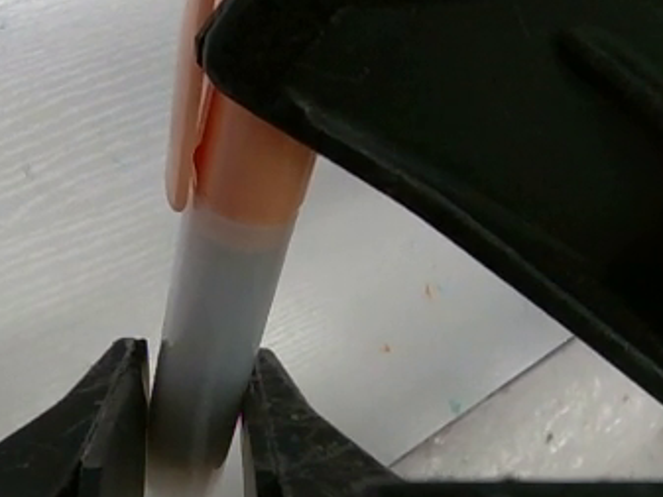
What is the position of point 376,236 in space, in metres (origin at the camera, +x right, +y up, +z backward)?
(0.020, 0.005, -0.370)

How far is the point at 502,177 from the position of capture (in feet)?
0.297

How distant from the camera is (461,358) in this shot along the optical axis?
1.329 ft

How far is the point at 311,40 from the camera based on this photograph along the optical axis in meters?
0.079

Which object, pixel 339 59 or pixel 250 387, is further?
pixel 250 387

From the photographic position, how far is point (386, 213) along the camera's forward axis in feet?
1.227

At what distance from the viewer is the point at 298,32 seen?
0.078 meters

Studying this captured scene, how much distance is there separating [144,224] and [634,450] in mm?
344

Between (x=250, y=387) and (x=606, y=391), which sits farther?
(x=606, y=391)

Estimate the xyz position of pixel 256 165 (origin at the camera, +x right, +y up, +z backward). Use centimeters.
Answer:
(-0.9, 1.0, -9.5)

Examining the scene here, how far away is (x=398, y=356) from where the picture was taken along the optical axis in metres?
0.380

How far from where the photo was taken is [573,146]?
0.292 feet

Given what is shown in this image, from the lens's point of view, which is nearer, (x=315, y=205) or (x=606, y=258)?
(x=606, y=258)

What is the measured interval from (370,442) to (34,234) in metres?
0.188

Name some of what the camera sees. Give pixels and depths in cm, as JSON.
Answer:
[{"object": "orange-capped pen", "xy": [225, 264], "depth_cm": 10.3}]

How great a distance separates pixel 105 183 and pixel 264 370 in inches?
7.31

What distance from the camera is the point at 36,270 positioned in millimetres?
272

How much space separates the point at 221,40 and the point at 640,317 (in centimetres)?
6.2
